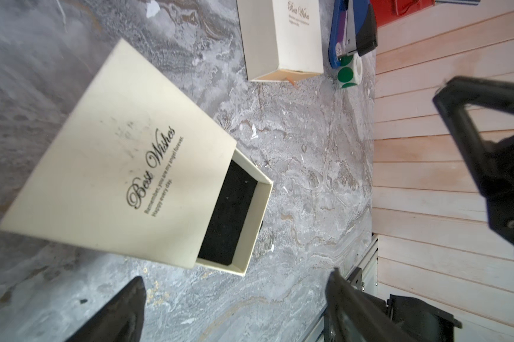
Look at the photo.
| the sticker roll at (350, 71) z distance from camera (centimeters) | 32.6 |
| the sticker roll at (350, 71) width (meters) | 0.047 |
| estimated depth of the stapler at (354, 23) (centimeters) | 30.3 |
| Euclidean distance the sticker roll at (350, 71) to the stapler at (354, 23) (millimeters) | 63 |
